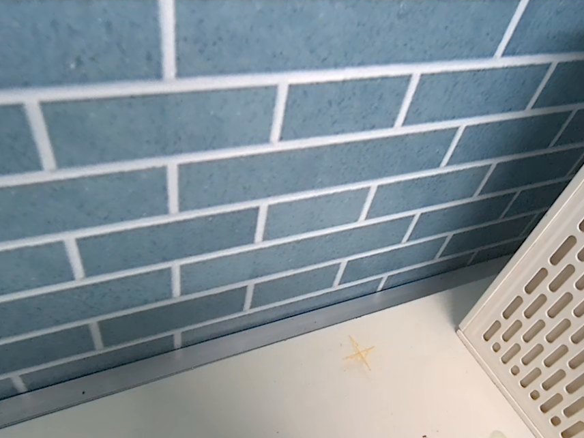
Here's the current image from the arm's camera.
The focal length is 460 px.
Operator: Can you tell me whether pixel (411, 398) or pixel (171, 237) is closer to the camera?
Robot: That would be pixel (171, 237).
Operator: i need the depth for pixel (422, 199)
Report lengths in millimetres.
Robot: Looks like 407 mm.
Operator: Please determine how far apart pixel (422, 199) and pixel (297, 260) are. Report lengths in millimetres.
Robot: Estimated: 120 mm.
Operator: From this vantage point, how far off is pixel (313, 300)? Report lengths in millimetres.
Robot: Estimated at 440 mm.
Operator: Which one is more in the foreground, pixel (295, 16) or pixel (297, 260)?
Robot: Closer: pixel (295, 16)
Operator: Work out how far pixel (564, 115) is from the camera's viewpoint. Report lengths in millimetres.
Robot: 408 mm or so.
